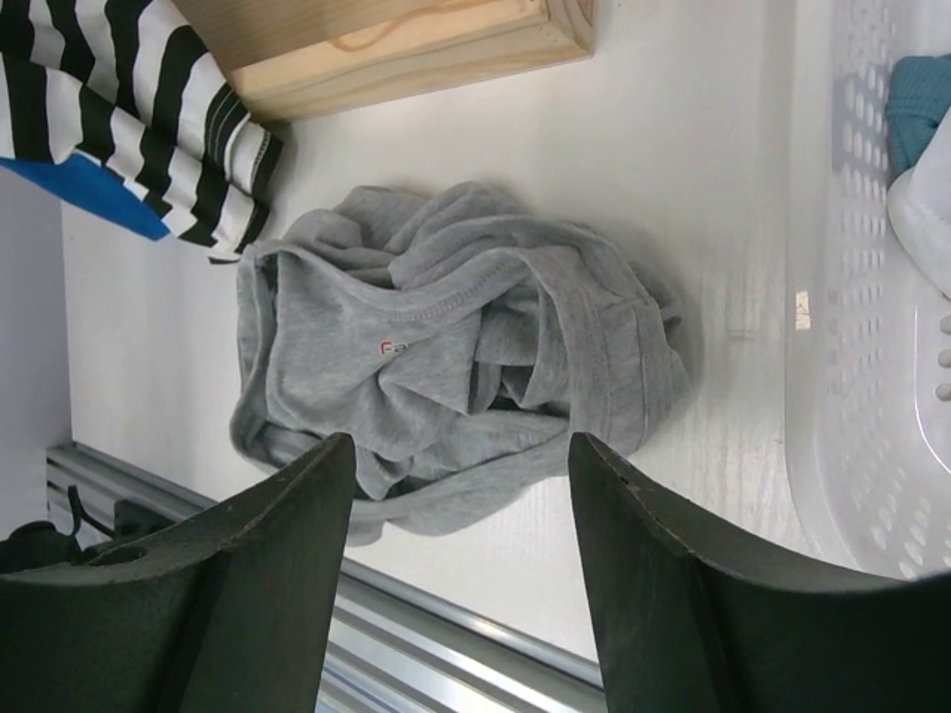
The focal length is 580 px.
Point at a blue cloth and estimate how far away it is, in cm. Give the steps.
Position in the image: (919, 95)
Edge pixels: (918, 57), (918, 158)
Size in the image = 158 − 57 = 101 px
Actual size ≈ 3.2 cm
Depth = focal length × actual size / size in the image = 580 × 3.2 / 101 = 18.4 cm
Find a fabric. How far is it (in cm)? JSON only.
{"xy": [453, 330], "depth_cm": 26.2}
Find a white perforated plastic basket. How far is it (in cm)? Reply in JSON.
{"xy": [870, 337], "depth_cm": 19.1}
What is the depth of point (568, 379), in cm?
22.9
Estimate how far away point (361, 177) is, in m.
0.368
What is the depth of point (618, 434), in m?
0.237
